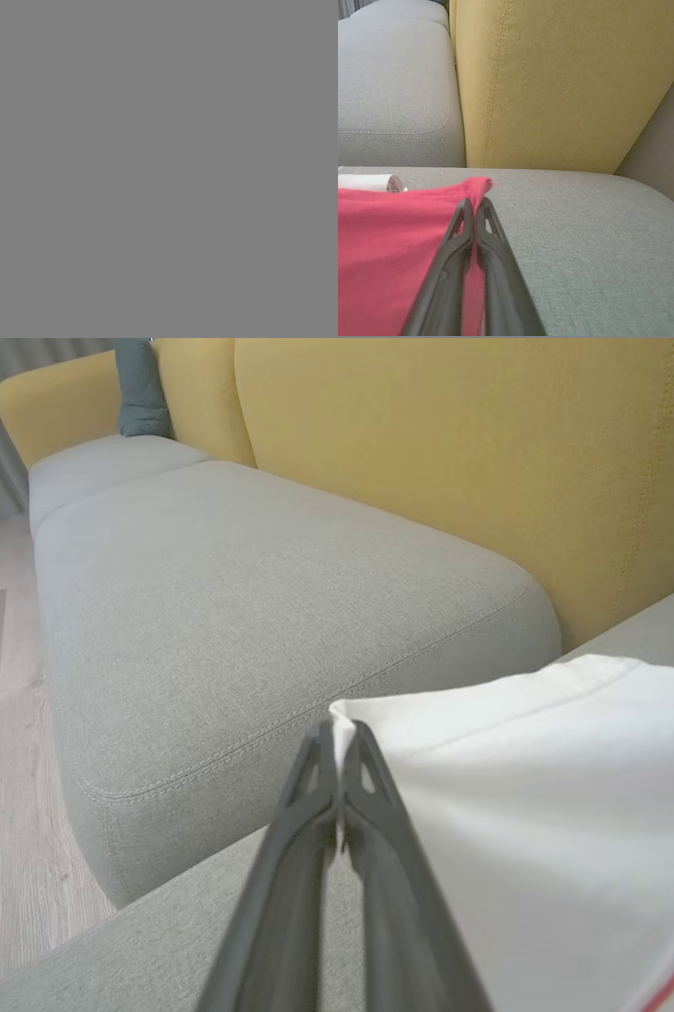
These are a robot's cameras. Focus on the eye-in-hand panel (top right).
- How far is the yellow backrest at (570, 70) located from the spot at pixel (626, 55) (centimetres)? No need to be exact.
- From the yellow backrest at (570, 70) to the spot at pixel (626, 55) it is 8 cm.
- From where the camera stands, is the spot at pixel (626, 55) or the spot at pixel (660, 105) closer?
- Between the spot at pixel (626, 55) and the spot at pixel (660, 105), the lens is nearest to the spot at pixel (626, 55).
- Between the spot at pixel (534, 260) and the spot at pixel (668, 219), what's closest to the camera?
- Looking at the spot at pixel (534, 260) and the spot at pixel (668, 219), the camera sits closer to the spot at pixel (534, 260).
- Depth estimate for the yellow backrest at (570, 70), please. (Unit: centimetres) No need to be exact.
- The camera sees the yellow backrest at (570, 70) at a depth of 34 cm.
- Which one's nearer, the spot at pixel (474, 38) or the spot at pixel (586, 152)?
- Checking the spot at pixel (474, 38) against the spot at pixel (586, 152), the one with less depth is the spot at pixel (474, 38).
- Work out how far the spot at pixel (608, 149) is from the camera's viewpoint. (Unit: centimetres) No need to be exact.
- The spot at pixel (608, 149) has a depth from the camera of 45 cm.
